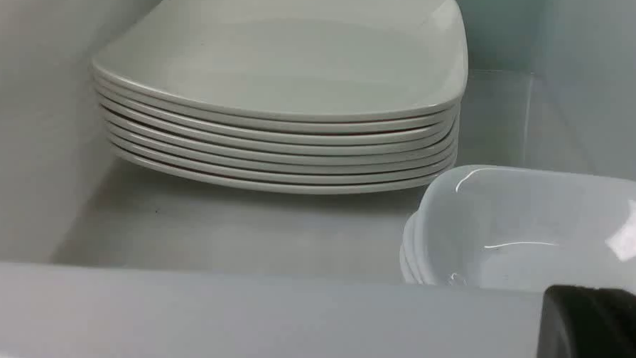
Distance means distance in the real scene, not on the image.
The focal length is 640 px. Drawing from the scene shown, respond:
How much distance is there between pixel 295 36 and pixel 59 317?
0.408 meters

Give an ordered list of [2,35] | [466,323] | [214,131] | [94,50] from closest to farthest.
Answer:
1. [466,323]
2. [2,35]
3. [214,131]
4. [94,50]

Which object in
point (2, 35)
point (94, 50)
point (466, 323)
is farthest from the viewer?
point (94, 50)

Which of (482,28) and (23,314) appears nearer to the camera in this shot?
(23,314)

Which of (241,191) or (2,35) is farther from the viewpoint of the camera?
(241,191)

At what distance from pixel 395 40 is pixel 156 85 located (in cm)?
19.1

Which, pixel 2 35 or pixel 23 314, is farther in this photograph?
pixel 2 35

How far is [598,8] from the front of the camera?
1.547 ft

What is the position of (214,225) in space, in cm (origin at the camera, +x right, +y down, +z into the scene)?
(-6.2, 2.8, 39.2)

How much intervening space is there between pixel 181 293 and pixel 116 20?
37.8 cm

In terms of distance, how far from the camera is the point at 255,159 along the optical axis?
385 millimetres

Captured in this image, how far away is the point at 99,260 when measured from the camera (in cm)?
37.1

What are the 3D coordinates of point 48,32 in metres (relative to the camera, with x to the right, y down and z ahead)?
(-0.155, -0.085, 0.378)

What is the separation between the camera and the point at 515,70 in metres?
0.593

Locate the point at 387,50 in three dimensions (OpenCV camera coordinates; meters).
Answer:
(0.053, -0.098, 0.487)

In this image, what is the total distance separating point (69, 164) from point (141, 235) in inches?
2.63

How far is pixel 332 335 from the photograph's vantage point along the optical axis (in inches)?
4.72

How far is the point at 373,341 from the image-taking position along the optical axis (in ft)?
0.390

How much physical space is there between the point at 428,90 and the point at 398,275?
12.6 centimetres

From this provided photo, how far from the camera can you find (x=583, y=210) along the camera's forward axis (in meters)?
0.296

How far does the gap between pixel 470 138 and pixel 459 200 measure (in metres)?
0.207

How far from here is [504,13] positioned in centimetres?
56.9

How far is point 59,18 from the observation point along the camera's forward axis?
0.388 metres
